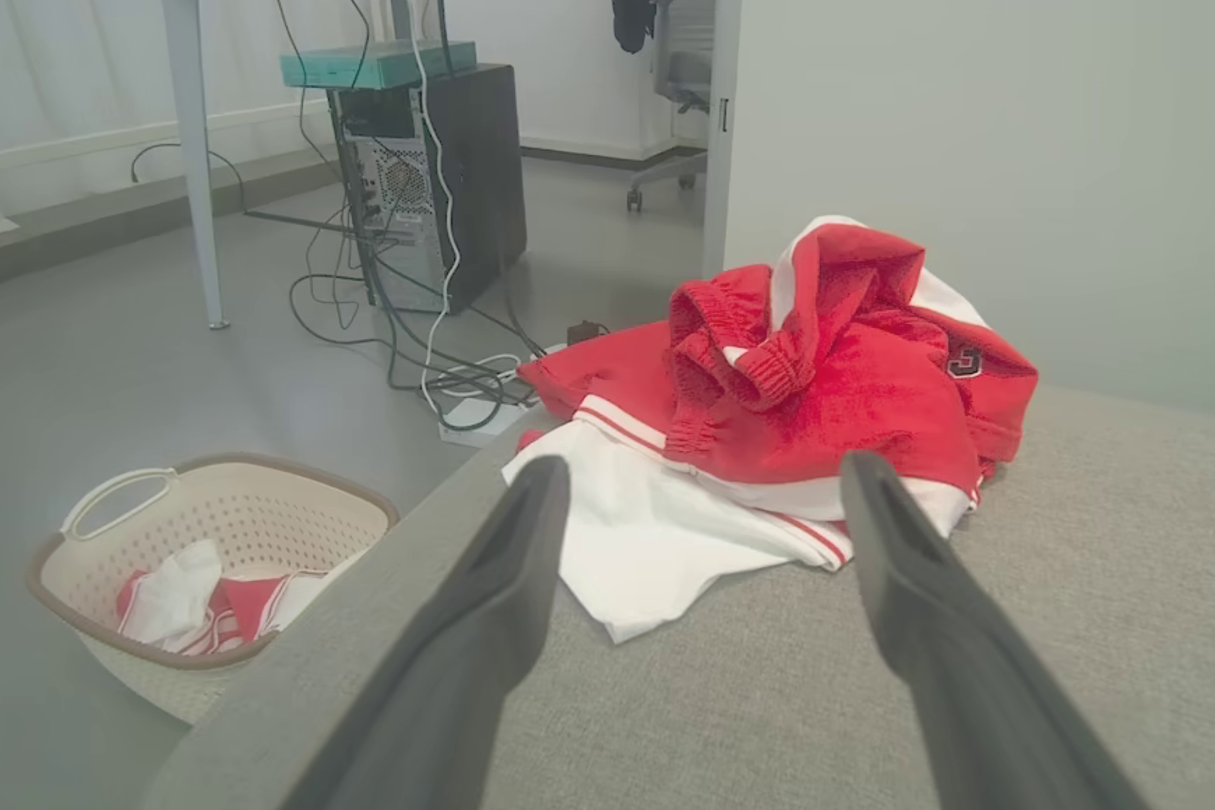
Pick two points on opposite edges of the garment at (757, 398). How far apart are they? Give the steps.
Actual size ≈ 15.6 cm
Endpoints: (700, 281), (840, 564)
Size in the image = sqrt((840 - 700)^2 + (564 - 281)^2) = 316 px
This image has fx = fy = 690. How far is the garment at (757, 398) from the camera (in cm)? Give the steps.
Distance = focal length * actual size / size in the image = 690 * 15.6 / 316 = 34.1 cm
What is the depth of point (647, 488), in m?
0.340
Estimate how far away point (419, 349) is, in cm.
139.3
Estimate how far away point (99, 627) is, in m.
0.582
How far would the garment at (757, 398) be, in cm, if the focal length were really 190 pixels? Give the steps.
Distance = focal length * actual size / size in the image = 190 * 15.6 / 316 = 9.4 cm
